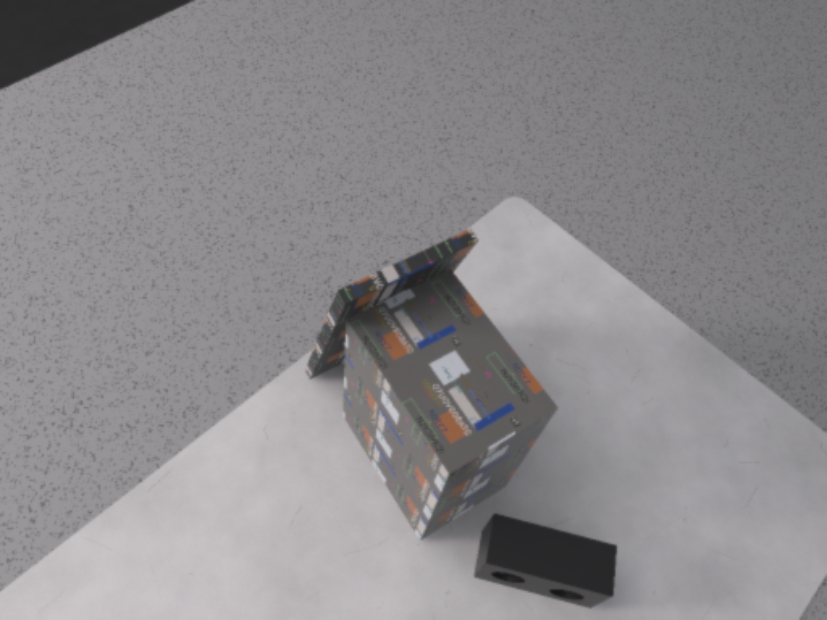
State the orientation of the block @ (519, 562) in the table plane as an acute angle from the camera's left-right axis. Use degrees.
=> 13°
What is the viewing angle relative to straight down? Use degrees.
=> 32°
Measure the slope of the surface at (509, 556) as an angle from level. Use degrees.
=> 0°
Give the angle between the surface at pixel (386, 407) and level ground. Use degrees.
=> 90°
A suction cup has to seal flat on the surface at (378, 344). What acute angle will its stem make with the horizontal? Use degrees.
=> 90°
